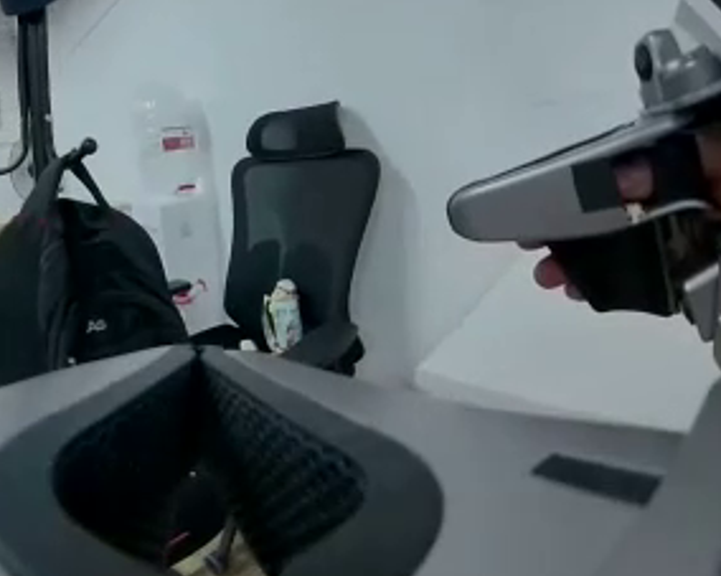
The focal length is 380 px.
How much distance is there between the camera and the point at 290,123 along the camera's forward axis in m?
1.11

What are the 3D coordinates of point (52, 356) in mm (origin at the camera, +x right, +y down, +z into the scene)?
(-301, 94, 322)

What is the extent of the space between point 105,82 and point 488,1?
2.33 metres

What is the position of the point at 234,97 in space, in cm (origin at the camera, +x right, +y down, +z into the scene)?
(-44.4, -72.5, 130.5)

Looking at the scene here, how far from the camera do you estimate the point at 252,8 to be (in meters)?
1.11

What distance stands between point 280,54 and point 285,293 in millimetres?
795

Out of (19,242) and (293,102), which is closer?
(19,242)

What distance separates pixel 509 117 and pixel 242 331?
0.96 metres

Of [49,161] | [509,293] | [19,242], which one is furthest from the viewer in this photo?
[509,293]

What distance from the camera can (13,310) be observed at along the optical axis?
0.31 m

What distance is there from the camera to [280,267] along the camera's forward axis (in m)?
1.15

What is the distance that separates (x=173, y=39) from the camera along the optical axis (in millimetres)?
1378

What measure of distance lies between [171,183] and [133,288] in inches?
45.93

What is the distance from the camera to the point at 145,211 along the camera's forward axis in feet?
4.61

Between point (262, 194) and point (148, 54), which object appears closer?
point (262, 194)

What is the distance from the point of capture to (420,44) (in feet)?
2.99

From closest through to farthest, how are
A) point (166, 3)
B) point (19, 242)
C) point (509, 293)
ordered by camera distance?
point (19, 242) < point (509, 293) < point (166, 3)

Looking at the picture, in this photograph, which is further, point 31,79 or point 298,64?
point 298,64

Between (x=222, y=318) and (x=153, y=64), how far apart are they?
1335mm

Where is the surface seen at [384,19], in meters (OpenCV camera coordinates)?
(0.121, -0.703, 0.925)

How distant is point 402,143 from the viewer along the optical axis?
40.96 inches

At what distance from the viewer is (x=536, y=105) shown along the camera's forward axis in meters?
0.84

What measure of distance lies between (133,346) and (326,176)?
0.77 meters
